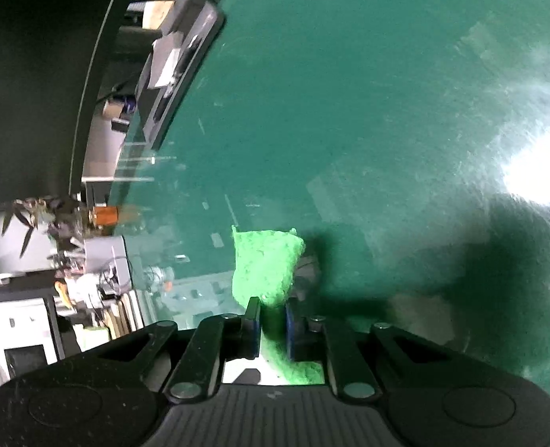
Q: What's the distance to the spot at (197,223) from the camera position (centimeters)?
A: around 30.9 centimeters
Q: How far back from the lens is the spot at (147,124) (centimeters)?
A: around 39.3 centimeters
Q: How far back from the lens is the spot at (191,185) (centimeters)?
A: around 31.7 centimeters
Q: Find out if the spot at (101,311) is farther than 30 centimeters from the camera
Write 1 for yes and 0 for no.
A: 1
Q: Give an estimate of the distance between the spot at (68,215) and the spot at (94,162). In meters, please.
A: around 1.012 meters
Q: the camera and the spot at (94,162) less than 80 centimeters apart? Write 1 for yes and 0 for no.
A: 0
